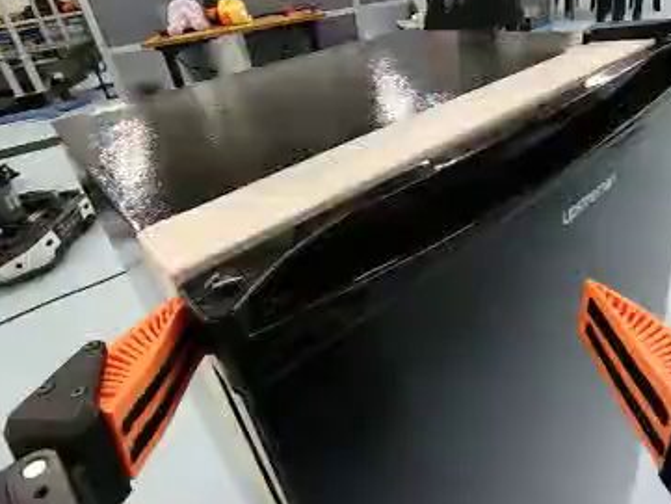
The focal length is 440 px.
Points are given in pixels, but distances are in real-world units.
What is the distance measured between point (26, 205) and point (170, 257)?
2.371 m

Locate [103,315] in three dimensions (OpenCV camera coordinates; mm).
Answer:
(-735, 193, 1586)

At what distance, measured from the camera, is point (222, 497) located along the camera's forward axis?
3.169ft

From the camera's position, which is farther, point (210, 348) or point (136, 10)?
point (136, 10)

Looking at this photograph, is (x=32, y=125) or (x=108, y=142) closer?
(x=108, y=142)

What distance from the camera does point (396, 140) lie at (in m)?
0.234

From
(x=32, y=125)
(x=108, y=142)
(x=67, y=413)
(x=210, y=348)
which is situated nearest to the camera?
(x=67, y=413)

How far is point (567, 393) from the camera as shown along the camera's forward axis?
347mm

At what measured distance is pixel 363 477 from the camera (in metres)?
0.219

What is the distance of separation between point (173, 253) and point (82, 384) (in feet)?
0.196

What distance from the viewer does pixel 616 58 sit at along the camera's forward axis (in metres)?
0.300

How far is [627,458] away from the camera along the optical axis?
566 millimetres

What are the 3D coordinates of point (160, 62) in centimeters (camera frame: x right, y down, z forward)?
(-108.9, -120.1, 285.2)

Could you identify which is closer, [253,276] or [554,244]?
[253,276]

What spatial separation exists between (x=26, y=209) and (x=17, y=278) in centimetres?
39.7

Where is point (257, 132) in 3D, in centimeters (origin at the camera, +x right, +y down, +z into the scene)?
(-5.1, -7.9, 29.7)

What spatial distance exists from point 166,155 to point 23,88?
5.260 m

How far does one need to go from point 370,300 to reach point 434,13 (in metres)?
1.974

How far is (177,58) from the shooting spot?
2.546 metres

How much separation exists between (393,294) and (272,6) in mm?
3025

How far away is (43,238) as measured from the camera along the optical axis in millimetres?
1939

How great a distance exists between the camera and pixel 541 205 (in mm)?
228

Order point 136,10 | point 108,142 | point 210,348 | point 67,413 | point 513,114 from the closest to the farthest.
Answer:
1. point 67,413
2. point 210,348
3. point 513,114
4. point 108,142
5. point 136,10
